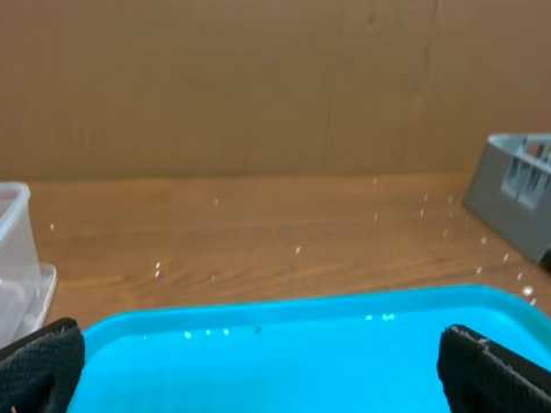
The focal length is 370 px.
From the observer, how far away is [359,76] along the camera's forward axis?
581 mm

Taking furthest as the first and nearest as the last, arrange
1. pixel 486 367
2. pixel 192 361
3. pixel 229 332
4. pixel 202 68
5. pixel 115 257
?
pixel 202 68
pixel 115 257
pixel 229 332
pixel 192 361
pixel 486 367

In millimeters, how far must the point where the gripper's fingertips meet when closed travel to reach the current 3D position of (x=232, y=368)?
223

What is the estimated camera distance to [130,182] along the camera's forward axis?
1.913 feet

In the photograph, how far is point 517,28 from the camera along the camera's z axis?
0.589 m

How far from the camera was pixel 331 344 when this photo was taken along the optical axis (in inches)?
12.64

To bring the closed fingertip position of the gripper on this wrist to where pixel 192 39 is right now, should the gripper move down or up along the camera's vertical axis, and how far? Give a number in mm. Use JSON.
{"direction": "up", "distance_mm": 269}

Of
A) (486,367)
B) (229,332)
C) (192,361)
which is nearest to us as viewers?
(486,367)

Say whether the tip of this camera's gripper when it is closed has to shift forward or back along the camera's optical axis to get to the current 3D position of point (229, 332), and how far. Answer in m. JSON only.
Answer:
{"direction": "forward", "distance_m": 0.232}

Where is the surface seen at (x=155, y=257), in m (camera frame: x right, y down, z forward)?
(-0.136, 0.058, 0.418)

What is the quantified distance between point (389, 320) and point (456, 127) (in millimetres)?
440

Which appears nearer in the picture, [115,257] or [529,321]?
[529,321]

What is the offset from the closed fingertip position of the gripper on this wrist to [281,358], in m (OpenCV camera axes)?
(0.009, 0.091, 0.211)

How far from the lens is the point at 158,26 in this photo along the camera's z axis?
505 millimetres

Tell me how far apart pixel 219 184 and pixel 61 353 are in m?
0.517

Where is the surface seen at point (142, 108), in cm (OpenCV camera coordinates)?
(-19.9, -14.7, 55.3)

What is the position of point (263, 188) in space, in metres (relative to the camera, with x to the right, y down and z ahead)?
(-0.019, -0.028, 0.589)

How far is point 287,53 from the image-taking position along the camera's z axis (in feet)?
1.797

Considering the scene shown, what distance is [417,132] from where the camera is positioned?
645 millimetres

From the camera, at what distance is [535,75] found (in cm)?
63.2

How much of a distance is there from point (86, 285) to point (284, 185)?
32.9cm

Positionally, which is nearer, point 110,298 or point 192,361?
point 192,361

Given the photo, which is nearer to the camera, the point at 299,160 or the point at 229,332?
the point at 229,332

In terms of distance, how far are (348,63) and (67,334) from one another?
0.566m

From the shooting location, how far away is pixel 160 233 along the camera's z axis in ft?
1.514

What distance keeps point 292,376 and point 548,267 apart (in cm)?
34.2

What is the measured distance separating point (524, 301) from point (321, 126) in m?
0.367
